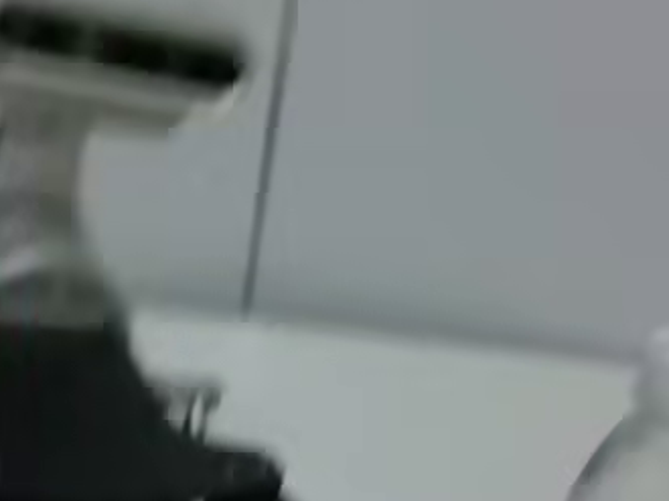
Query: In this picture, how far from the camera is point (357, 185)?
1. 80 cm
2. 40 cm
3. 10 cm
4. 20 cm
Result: 1
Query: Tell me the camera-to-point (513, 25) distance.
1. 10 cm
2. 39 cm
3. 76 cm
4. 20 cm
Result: 3
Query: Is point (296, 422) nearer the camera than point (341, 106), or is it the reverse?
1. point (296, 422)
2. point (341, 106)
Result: 1
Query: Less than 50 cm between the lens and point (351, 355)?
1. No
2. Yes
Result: 1
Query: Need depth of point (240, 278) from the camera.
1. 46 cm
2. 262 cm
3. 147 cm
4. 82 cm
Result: 4
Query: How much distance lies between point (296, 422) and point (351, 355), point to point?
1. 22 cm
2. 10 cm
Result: 2
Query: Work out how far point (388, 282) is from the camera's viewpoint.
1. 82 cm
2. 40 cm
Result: 1
